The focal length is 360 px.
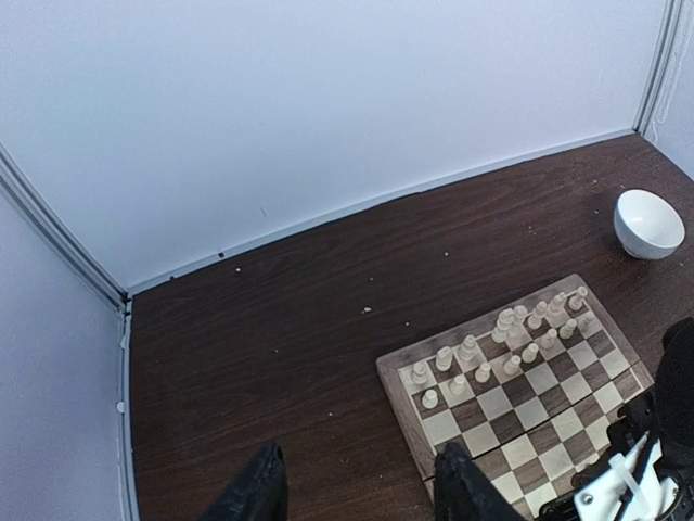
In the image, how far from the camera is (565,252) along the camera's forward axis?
0.475 meters

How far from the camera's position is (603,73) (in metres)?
0.533

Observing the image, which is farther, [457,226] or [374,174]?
[374,174]

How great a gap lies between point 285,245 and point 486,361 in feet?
1.136

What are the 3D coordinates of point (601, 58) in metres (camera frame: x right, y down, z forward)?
(0.464, -0.405, 0.506)

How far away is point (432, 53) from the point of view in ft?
1.456

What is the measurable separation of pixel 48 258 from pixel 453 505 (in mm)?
591

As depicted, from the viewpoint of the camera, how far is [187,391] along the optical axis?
1.407 feet

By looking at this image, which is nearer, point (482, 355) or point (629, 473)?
point (629, 473)

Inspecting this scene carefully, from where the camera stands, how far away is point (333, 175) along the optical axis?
55.1 centimetres

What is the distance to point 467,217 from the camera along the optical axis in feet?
1.774

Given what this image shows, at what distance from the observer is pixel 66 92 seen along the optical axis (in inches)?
12.36

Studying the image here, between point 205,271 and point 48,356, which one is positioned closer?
point 48,356

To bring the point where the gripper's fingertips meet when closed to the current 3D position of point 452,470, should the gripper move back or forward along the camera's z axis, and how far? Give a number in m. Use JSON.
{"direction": "back", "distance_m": 0.017}

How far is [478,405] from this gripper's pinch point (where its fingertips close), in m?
0.296

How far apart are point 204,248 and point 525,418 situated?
0.527 m

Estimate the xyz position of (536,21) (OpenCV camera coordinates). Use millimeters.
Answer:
(280, -390, 432)

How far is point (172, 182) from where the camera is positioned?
1.533ft

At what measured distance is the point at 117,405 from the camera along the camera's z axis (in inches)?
17.70

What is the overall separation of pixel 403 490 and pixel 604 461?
0.205 m

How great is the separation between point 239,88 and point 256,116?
4.8 centimetres

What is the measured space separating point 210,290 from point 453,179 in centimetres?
43.8

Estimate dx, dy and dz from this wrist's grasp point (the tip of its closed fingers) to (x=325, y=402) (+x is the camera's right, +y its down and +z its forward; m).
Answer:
(-0.037, 0.097, 0.308)

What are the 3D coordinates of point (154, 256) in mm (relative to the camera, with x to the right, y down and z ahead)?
(-338, -24, 546)

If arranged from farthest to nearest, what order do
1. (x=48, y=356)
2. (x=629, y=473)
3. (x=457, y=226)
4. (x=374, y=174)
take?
(x=374, y=174)
(x=457, y=226)
(x=48, y=356)
(x=629, y=473)

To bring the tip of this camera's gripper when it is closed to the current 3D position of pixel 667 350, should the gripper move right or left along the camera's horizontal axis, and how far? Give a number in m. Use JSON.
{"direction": "right", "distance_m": 0.147}

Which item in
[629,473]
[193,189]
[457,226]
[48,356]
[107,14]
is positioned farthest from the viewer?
[457,226]
